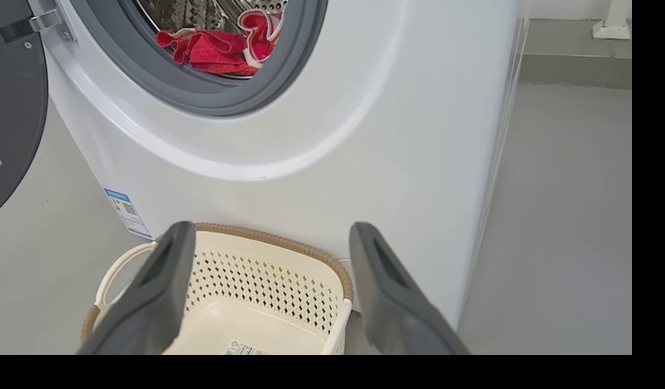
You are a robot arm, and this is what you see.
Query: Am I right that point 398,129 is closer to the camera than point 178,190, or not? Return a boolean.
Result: True
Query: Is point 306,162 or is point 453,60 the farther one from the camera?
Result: point 306,162
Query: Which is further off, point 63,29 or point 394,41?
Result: point 63,29
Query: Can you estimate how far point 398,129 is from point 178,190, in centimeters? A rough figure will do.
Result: 34
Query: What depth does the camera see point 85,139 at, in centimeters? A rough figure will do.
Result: 56
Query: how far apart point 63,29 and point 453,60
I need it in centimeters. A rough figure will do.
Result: 45
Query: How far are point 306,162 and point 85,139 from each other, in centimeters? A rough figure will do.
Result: 39
